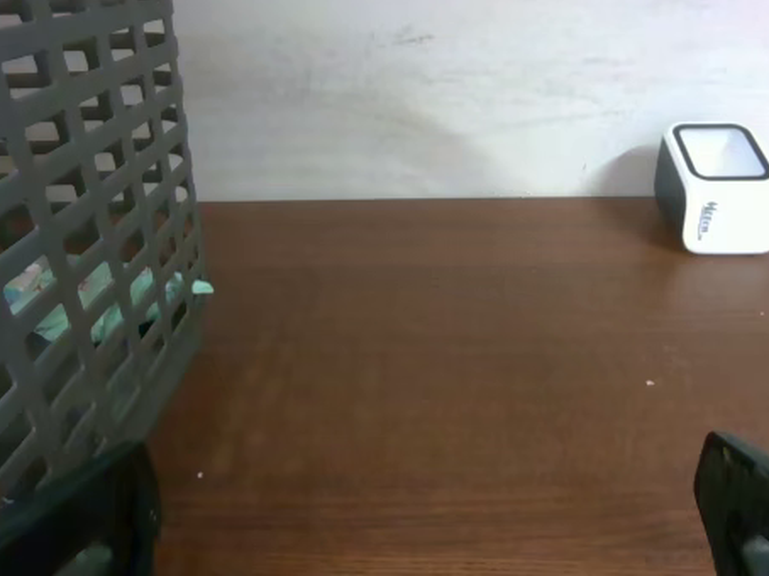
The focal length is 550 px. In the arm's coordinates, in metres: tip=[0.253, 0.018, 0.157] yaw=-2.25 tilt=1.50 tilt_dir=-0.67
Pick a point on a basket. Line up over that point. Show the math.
Basket: at (56, 221)
Where the gripper would land: below the image
Offset right in the image ≈ -0.149 m
Offset up in the image ≈ 0.133 m
Image right, in the arm's axes = (cos(yaw), sin(yaw)) = (cos(-2.25), sin(-2.25)) = (-0.628, -0.778)
Image up, in the arm's axes = (-sin(yaw), cos(yaw)) = (0.778, -0.628)
Move = offset right × image right + offset up × image up = -0.149 × (-0.628, -0.778) + 0.133 × (0.778, -0.628) = (0.197, 0.032) m
Goal = tip + move = (0.253, 0.018) + (0.197, 0.032) = (0.450, 0.050) m
Distance to move = √(0.197² + 0.032²) = 0.200 m
Already lined up (within 0.02 m)? 0.200 ≥ 0.02, so no
